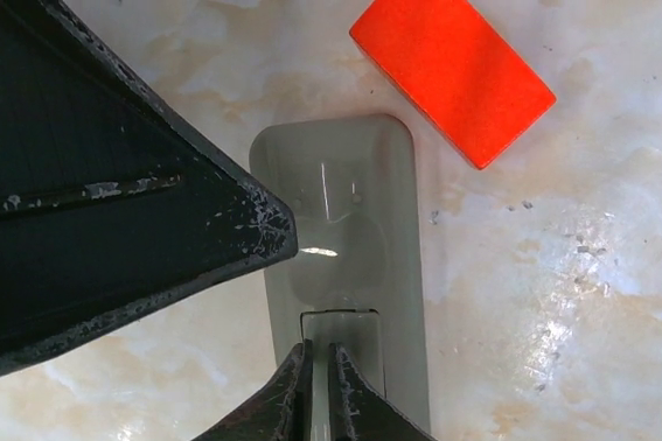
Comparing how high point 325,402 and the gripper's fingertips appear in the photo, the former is lower.
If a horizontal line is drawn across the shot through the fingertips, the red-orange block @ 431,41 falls above it.
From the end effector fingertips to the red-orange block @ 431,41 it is 3.5 inches.
